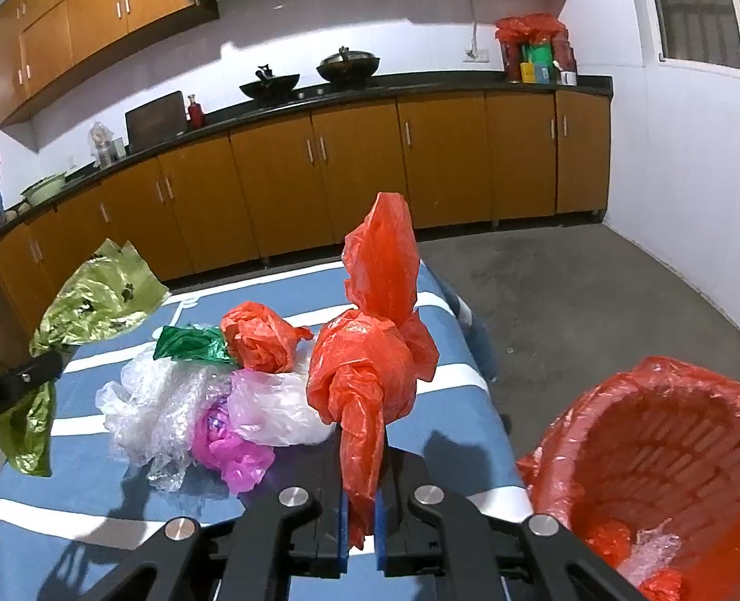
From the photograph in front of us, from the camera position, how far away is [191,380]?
0.852 ft

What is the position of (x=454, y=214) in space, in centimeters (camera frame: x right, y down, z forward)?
(41.1, -42.7, 174.3)

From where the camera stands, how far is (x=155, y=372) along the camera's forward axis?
306mm

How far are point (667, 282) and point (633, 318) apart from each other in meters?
0.416

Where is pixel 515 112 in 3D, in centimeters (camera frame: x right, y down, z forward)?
(68.8, -90.2, 148.8)

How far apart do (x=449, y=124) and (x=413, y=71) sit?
64.0 centimetres

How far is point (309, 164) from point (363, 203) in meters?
0.312

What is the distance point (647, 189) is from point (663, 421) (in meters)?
1.700

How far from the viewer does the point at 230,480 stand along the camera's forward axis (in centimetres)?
21.1

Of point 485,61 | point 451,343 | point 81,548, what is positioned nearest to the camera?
point 81,548

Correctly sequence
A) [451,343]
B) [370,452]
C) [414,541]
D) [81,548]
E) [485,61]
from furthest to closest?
1. [485,61]
2. [451,343]
3. [81,548]
4. [370,452]
5. [414,541]

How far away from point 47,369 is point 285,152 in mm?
1539

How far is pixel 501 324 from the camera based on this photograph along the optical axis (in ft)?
3.872

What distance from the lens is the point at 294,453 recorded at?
0.258m

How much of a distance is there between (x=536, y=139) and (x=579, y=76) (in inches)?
25.84

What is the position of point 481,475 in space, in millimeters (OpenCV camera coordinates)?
(77, 117, 221)

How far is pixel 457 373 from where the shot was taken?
0.311 meters

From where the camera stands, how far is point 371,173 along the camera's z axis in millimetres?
1611

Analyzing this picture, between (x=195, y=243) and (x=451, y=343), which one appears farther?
(x=195, y=243)

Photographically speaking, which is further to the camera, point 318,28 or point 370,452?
point 318,28

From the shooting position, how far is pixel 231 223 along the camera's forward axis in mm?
1662

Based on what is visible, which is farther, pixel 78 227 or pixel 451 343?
pixel 78 227

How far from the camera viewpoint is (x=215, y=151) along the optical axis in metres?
1.478
